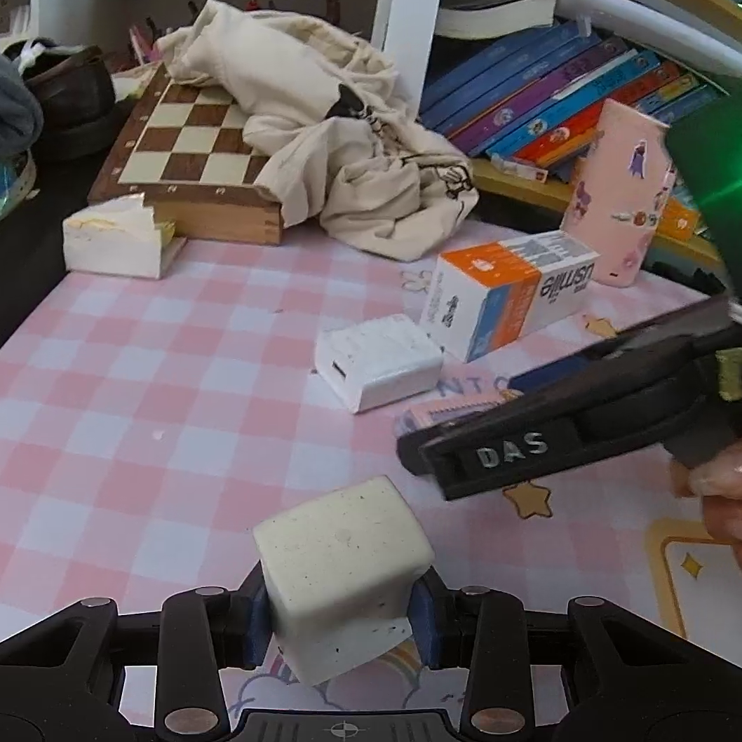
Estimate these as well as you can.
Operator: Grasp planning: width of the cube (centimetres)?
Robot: Approx. 4.0 centimeters.
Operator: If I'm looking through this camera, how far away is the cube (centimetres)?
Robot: Approx. 11.6 centimeters.
